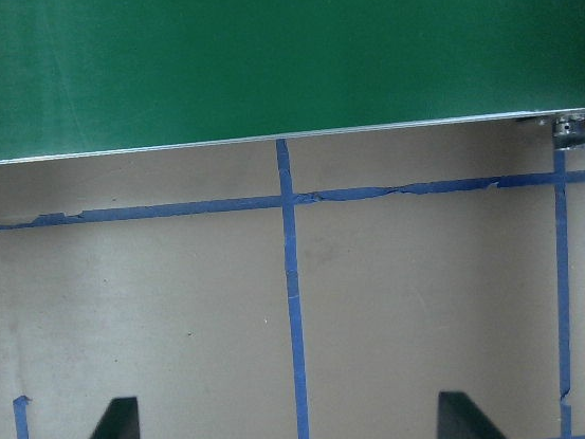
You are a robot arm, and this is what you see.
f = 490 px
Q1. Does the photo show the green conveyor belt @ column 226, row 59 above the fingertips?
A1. yes

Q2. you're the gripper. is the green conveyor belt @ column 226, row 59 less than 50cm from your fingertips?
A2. yes

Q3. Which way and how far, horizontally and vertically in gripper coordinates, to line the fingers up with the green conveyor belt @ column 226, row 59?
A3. left by 2.8cm, then up by 15.4cm

